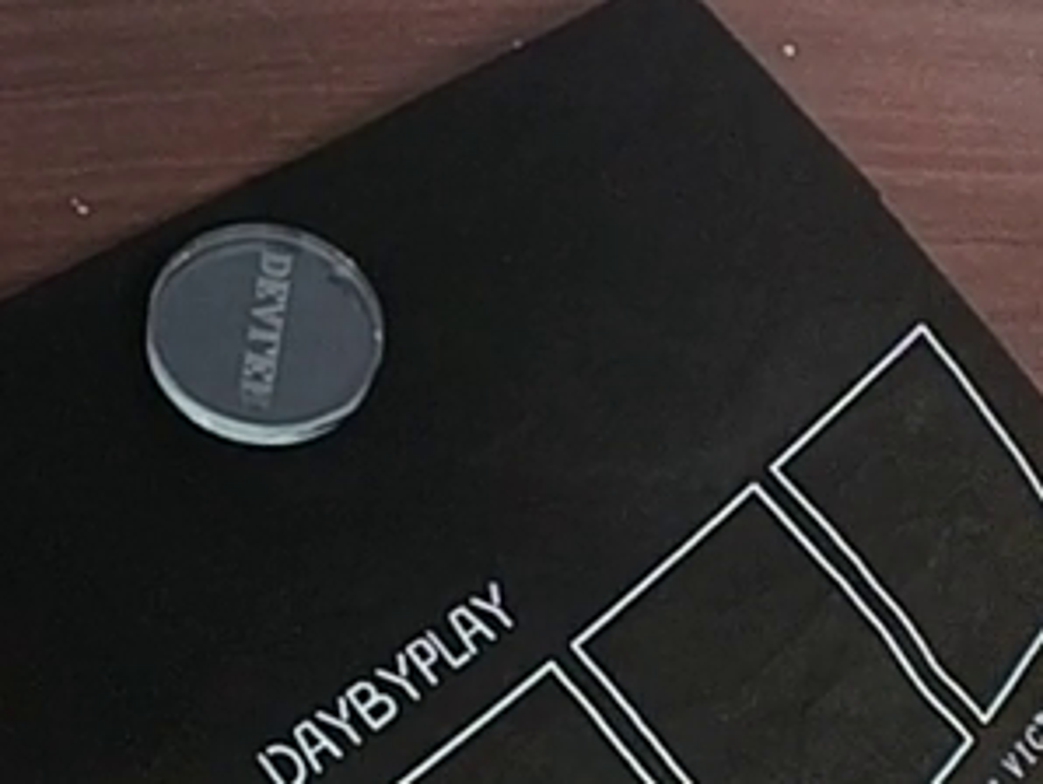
Is a gripper opening of 5 cm wide enough to fit around the grey disc?

nope

For the grey disc to end up horizontally centred in the image, which way sideways does it need to move?

right

